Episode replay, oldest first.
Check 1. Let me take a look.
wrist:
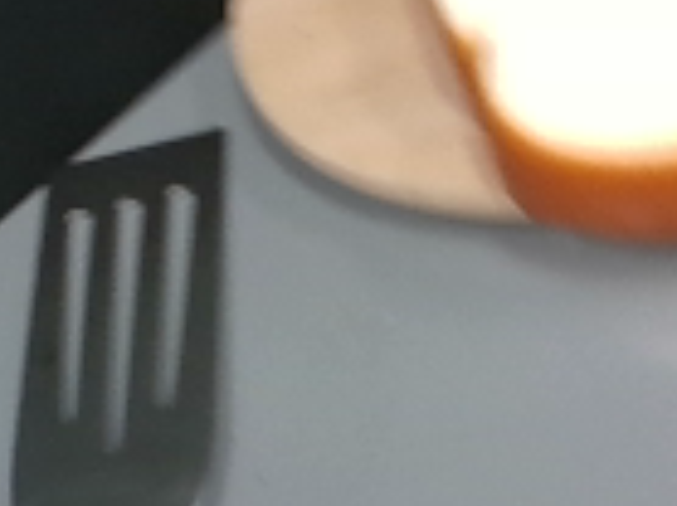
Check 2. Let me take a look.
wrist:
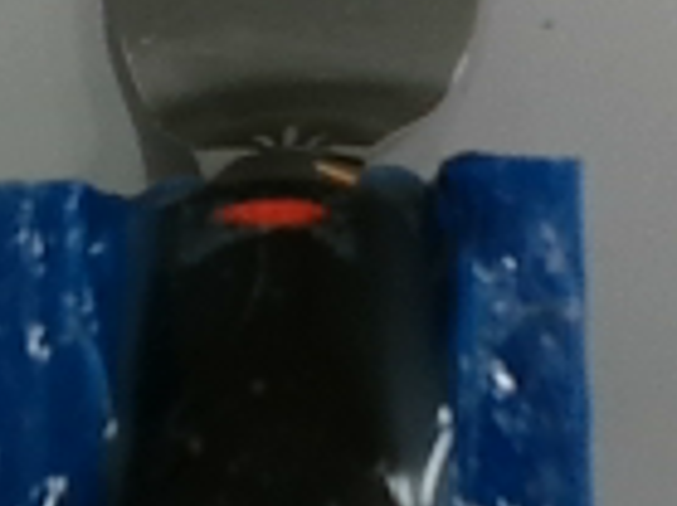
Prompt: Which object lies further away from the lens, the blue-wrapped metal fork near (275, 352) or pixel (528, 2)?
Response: Pixel (528, 2).

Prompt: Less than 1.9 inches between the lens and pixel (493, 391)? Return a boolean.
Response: False

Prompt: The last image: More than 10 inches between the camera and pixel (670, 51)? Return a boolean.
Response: False

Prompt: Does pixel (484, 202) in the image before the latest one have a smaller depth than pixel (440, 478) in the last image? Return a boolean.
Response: False

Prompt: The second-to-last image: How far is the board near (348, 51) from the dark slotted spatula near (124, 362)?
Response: 2.9 inches.

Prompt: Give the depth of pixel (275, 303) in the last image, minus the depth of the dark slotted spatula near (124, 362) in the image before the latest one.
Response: -6.6 inches.

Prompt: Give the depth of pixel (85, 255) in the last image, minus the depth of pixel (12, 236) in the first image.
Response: -7.8 inches.

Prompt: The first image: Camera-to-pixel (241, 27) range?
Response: 11.7 inches.

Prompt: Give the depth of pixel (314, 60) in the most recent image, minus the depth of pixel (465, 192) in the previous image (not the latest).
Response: -3.8 inches.

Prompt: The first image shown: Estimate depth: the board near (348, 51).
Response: 11.2 inches.

